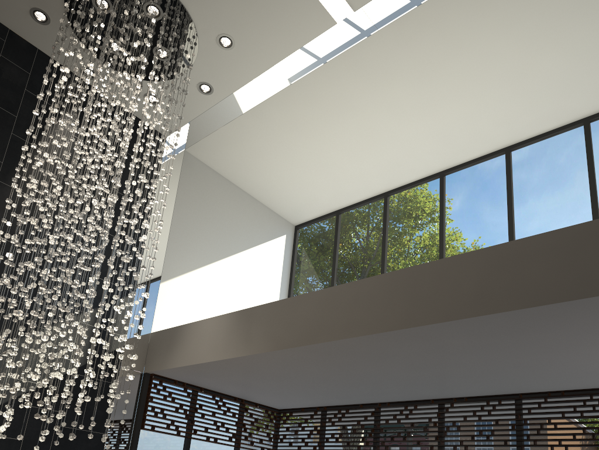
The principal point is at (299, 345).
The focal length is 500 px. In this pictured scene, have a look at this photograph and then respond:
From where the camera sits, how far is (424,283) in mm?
3732

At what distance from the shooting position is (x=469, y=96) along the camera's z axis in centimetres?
558

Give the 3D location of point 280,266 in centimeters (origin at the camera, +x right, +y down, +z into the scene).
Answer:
(-30, -127, 808)

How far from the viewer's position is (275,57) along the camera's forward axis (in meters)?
5.30

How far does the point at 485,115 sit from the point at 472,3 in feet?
4.76

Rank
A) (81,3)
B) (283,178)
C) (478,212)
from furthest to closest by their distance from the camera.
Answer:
(283,178)
(478,212)
(81,3)

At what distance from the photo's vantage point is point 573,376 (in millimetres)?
4515

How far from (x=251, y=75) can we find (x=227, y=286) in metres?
2.70

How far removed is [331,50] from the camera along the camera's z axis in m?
5.17

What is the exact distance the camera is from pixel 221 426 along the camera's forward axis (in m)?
6.59

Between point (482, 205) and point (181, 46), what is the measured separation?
3.88 metres

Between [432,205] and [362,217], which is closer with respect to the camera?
[432,205]

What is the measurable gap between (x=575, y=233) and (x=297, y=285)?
17.3 ft

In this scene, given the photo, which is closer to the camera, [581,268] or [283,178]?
[581,268]

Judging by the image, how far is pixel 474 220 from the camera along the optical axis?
20.7 ft

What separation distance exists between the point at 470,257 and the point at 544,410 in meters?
2.42

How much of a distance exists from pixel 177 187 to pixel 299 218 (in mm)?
2261

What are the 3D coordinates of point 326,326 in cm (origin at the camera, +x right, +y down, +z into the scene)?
(22, -17, 426)

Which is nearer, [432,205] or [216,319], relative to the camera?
[216,319]

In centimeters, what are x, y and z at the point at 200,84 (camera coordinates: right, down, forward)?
(-112, -298, 574)

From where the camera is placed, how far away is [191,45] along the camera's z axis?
17.2 feet

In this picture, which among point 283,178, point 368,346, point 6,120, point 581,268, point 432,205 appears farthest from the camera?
point 283,178

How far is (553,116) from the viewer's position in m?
5.74
